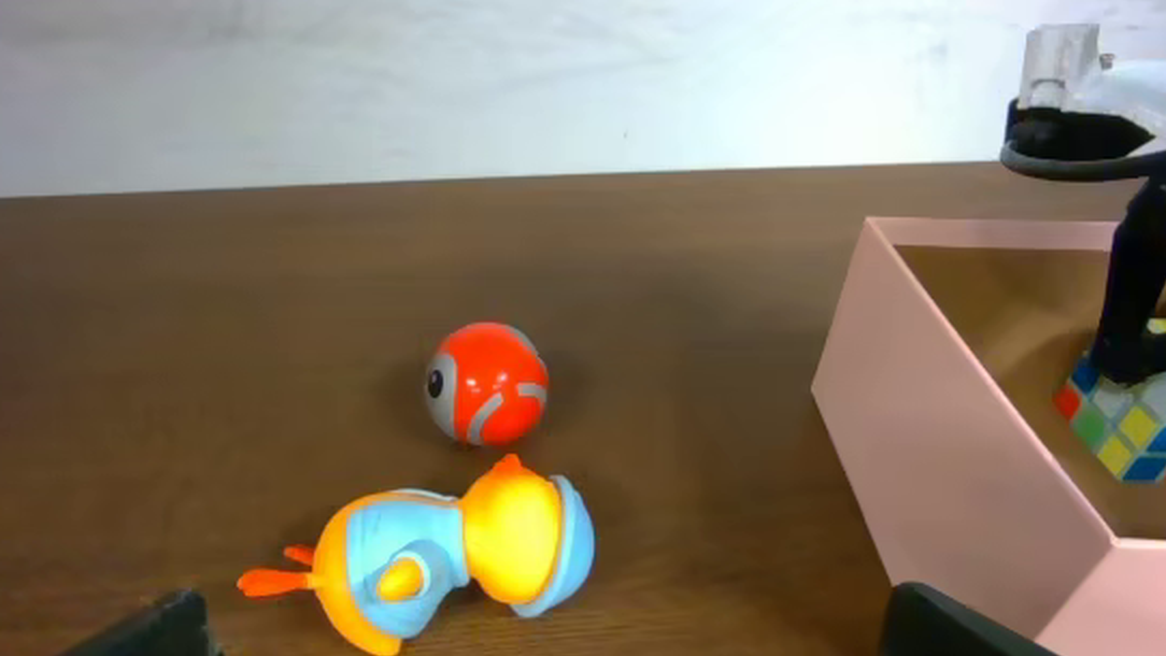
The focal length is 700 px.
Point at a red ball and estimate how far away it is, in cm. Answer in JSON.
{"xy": [489, 373], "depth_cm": 31.1}
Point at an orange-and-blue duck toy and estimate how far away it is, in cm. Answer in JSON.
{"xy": [411, 540], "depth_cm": 23.7}
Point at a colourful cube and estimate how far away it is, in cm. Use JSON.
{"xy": [1158, 429], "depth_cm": 30.2}
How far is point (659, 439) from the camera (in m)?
0.350
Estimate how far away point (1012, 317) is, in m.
0.336
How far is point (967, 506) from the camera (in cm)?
23.2
